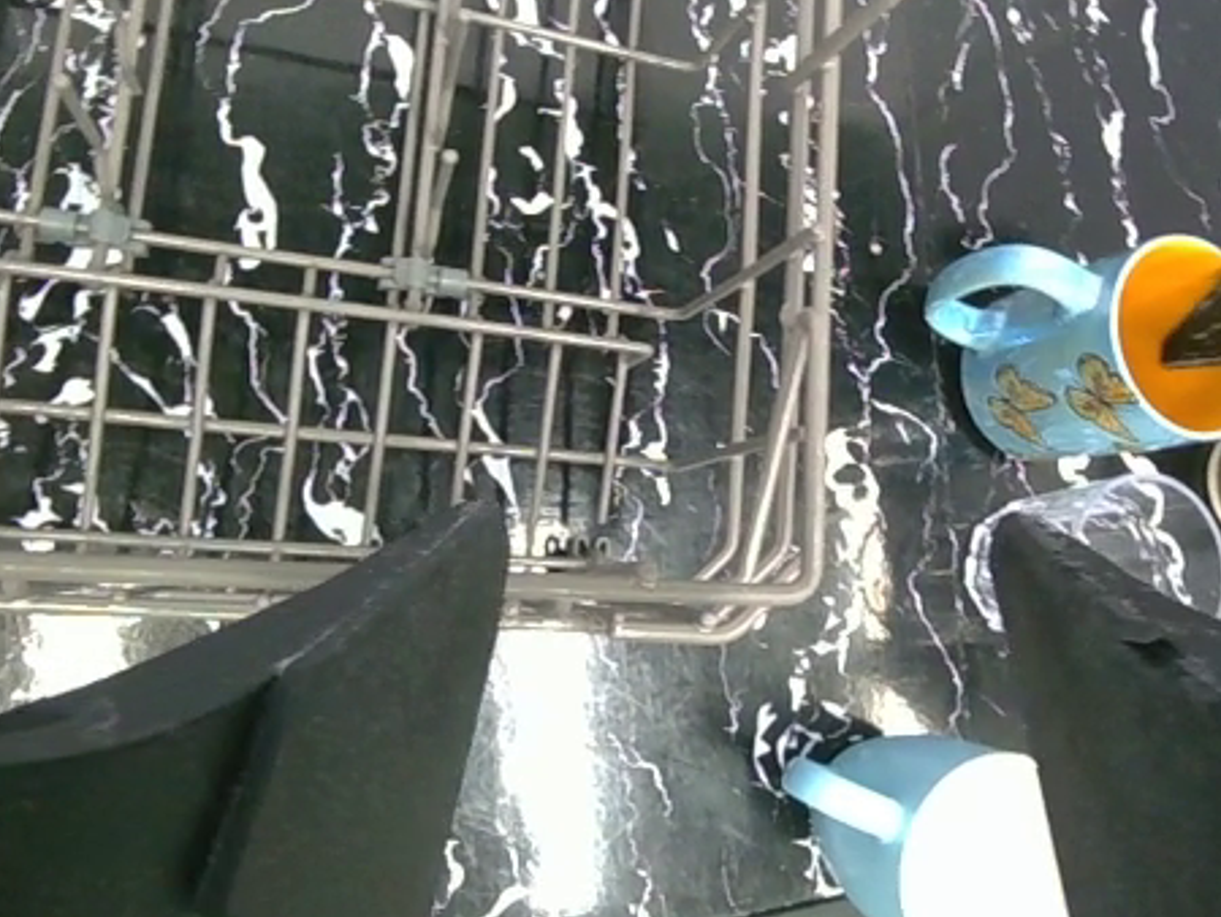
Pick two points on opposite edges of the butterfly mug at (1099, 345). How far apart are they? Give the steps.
Physical size ≈ 8.2 cm
Opposite edges: (1095, 264), (1106, 451)
Size in pixels = √((1106 − 1095)² + (451 − 264)²) = 187 px
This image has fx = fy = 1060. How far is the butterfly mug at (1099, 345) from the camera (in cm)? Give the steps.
Distance = focal length × physical size / size in pixels = 1060 × 8.2 / 187 = 46.5 cm
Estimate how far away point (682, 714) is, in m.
0.444
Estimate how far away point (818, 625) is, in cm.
47.3
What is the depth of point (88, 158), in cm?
38.6
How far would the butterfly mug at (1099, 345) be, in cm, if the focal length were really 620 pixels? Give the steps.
Distance = focal length × physical size / size in pixels = 620 × 8.2 / 187 = 27.2 cm
